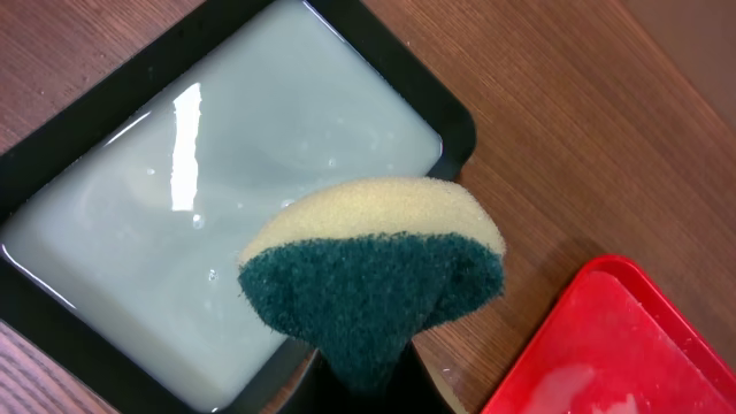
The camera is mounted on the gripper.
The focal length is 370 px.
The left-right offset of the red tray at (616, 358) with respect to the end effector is 213 mm to the right.
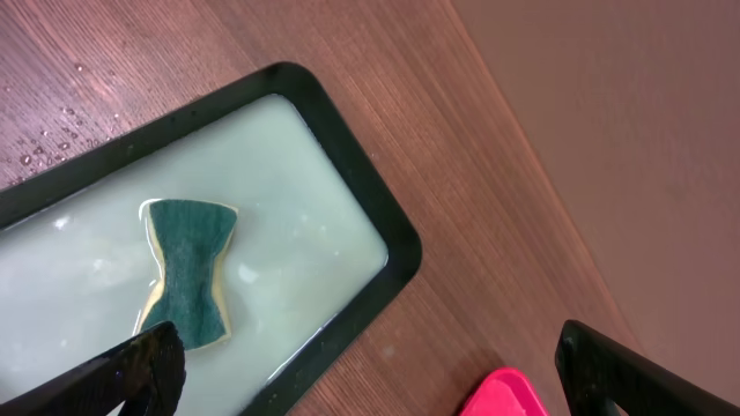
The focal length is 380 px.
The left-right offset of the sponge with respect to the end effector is 107 mm to the left.
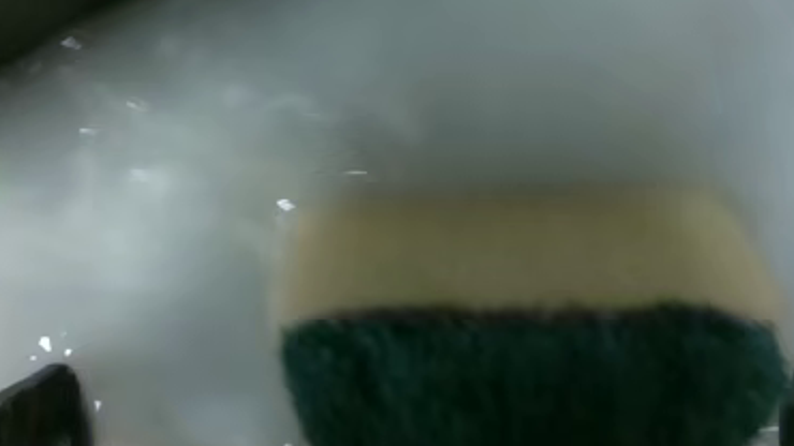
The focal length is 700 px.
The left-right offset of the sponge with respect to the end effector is 11 mm to the right.
